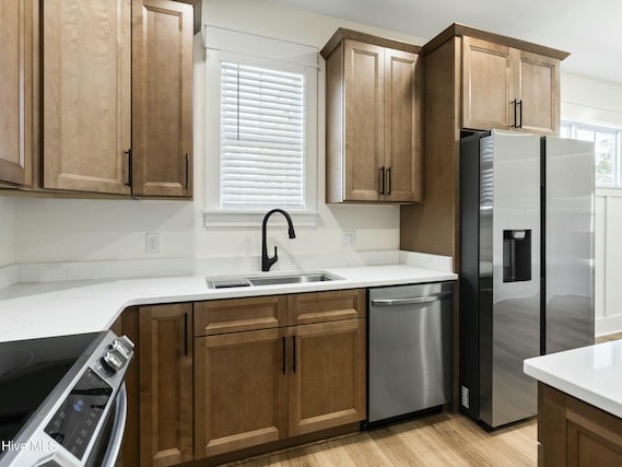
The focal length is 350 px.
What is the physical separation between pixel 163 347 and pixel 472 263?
1839 millimetres

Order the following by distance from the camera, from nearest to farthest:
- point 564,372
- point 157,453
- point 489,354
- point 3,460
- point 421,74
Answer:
point 3,460
point 564,372
point 157,453
point 489,354
point 421,74

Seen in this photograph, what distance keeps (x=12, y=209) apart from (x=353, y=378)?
83.7 inches

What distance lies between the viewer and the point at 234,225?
2.38m

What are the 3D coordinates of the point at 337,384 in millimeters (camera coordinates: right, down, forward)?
(148, 856, 1981)

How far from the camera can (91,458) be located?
0.74m

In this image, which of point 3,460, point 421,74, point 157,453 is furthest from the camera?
point 421,74

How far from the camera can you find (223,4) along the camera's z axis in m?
2.33

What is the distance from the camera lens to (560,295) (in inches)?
89.2

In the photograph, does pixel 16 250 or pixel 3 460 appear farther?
pixel 16 250

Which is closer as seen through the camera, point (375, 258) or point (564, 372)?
point (564, 372)

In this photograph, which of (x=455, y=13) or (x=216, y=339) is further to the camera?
(x=455, y=13)

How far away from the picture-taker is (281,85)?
2.50 m

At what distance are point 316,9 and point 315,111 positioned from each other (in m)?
0.72

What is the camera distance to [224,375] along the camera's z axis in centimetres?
175

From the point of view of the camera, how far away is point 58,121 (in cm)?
151

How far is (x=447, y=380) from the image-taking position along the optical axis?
227cm

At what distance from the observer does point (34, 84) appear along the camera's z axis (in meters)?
1.42

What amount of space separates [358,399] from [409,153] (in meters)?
1.67

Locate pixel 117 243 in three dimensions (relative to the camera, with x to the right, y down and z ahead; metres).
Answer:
(-1.18, 0.06, 2.12)

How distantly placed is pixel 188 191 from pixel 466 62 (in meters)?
1.93

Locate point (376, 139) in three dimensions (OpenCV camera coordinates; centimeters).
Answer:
(45, -65, 242)

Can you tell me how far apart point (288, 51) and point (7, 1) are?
1636 mm
